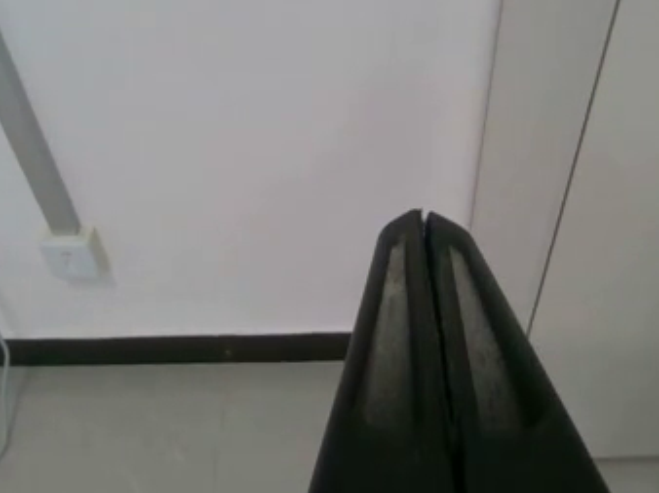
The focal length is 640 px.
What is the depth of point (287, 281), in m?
0.859
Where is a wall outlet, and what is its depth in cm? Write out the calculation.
Pixel: (73, 252)
Edge pixels: (48, 261), (101, 251)
Apparent size = √((101 − 48)² + (261 − 251)²) = 54 px
Physical size ≈ 6.8 cm
Depth = focal length × physical size ÷ apparent size = 640 × 6.8 ÷ 54 = 80.6 cm
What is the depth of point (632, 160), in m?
0.441
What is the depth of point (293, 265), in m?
0.841
